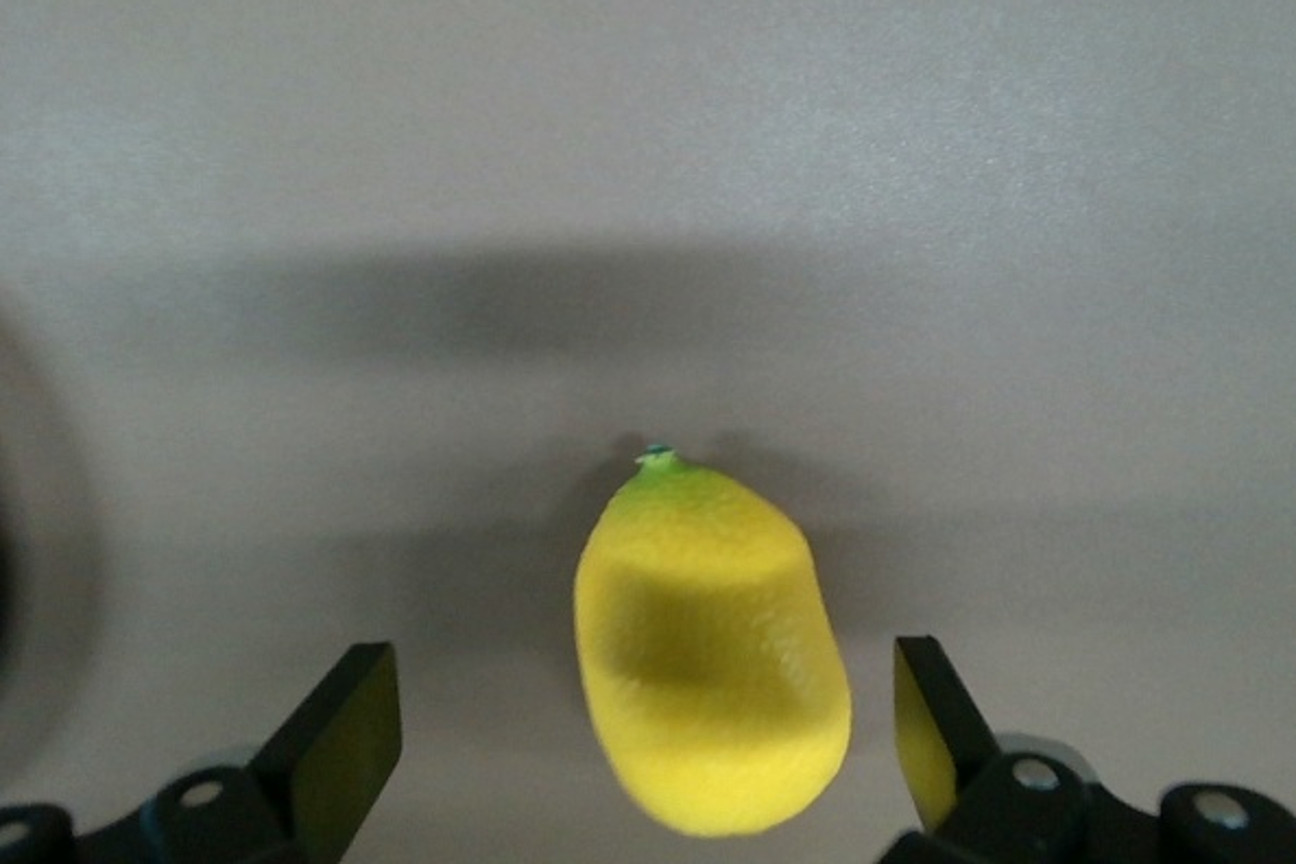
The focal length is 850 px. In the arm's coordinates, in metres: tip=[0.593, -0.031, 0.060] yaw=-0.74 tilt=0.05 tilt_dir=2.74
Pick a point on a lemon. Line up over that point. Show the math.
Lemon: at (714, 684)
Where the gripper would land: (652, 627)
Offset right in the image: about 0.012 m
Offset up in the image: about -0.010 m
Image right, in the arm's axes = (cos(yaw), sin(yaw)) = (cos(-0.74), sin(-0.74)) = (0.738, -0.674)
Image up, in the arm's axes = (-sin(yaw), cos(yaw)) = (0.674, 0.738)
Move = offset right * image right + offset up * image up = 0.012 * (0.738, -0.674) + (-0.010) * (0.674, 0.738) = (0.002, -0.015) m
Goal = tip + move = (0.593, -0.031) + (0.002, -0.015) = (0.595, -0.046) m
Length of the move = sqrt(0.002^2 + (-0.015)^2) = 0.015 m
Lined up before moving (within 0.02 m)? 0.015 < 0.02, so yes
